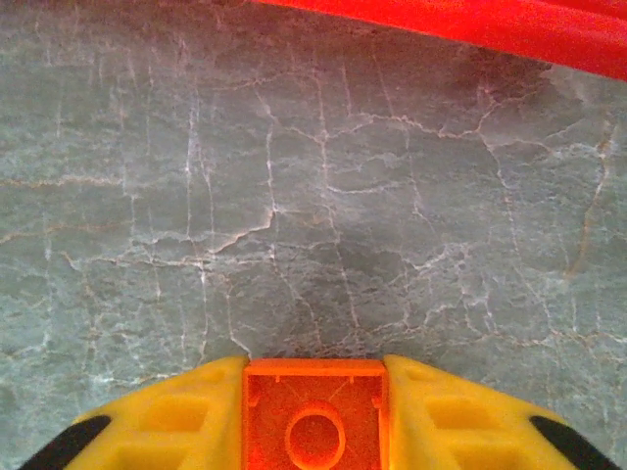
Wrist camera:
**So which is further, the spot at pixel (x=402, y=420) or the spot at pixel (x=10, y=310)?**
The spot at pixel (x=10, y=310).

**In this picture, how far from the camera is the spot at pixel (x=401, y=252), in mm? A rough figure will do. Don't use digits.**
Ninety-eight millimetres.

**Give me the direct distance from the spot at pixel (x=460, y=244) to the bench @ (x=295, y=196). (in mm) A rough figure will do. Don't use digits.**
Forty-four millimetres.

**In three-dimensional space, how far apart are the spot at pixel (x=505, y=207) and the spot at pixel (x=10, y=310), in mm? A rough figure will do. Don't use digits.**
One hundred thirty-two millimetres.

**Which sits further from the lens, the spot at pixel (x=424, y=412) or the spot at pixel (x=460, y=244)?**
The spot at pixel (x=460, y=244).

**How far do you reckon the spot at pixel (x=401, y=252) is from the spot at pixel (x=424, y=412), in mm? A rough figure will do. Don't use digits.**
Forty-two millimetres.

